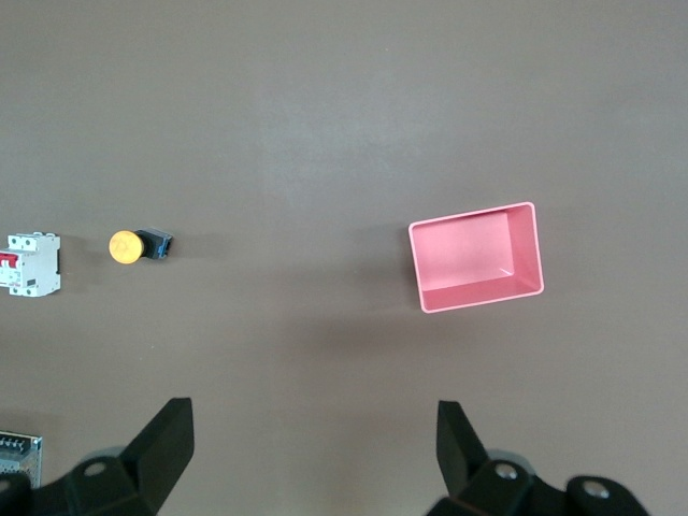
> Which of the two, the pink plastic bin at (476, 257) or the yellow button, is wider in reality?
the pink plastic bin
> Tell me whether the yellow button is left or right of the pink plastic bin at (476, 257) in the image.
left
